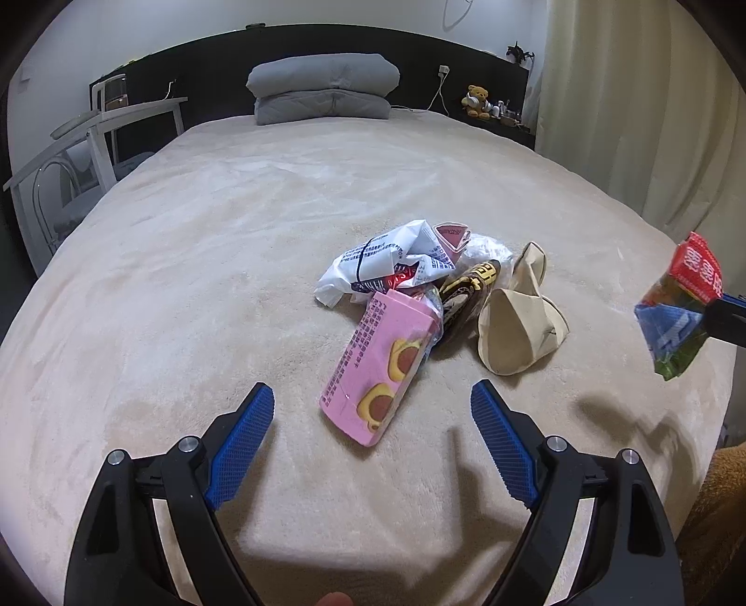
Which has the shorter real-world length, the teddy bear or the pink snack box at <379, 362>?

pink snack box

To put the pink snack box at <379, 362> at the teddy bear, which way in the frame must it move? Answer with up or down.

up

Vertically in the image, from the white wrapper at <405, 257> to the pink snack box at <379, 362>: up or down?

down

